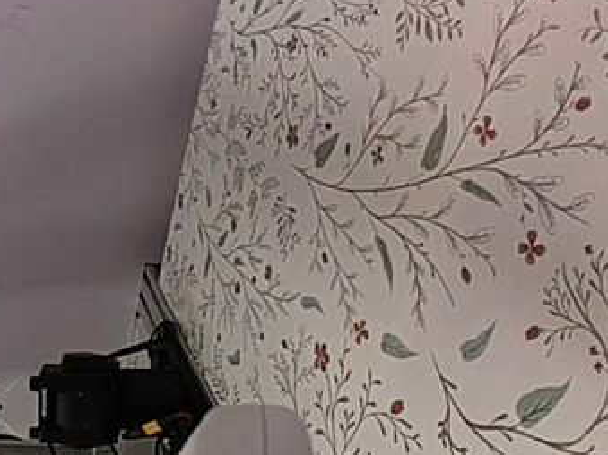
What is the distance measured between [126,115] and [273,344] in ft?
1.186

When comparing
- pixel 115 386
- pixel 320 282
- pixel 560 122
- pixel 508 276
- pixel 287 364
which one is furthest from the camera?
pixel 115 386

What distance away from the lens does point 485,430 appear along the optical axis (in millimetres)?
264

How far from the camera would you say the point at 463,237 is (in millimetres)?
292

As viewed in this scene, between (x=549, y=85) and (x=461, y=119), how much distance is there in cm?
5.7

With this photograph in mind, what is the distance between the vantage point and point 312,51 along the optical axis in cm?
43.5

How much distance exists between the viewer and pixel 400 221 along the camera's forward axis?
336mm

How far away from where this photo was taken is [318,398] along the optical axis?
38.9 centimetres

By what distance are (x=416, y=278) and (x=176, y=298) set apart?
39.0 cm

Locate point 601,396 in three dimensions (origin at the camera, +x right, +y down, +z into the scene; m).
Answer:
(0.117, 0.064, 0.213)

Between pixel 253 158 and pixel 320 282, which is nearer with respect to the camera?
pixel 320 282

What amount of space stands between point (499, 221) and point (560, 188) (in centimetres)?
3.7

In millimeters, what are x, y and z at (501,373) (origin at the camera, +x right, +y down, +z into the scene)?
(90, 64, 261)

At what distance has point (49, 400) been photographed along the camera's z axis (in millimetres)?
502

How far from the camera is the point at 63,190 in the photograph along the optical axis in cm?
67.8

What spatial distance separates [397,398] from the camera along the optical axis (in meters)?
0.321

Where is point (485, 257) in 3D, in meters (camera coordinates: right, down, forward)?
(0.085, 0.014, 0.278)

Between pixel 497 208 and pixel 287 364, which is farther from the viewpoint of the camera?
pixel 287 364

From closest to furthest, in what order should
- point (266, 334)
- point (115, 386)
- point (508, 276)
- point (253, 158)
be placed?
point (508, 276), point (266, 334), point (253, 158), point (115, 386)

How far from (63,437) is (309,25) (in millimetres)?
407

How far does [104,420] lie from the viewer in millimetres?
517

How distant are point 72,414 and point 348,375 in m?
0.281

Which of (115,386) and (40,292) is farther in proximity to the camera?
(40,292)
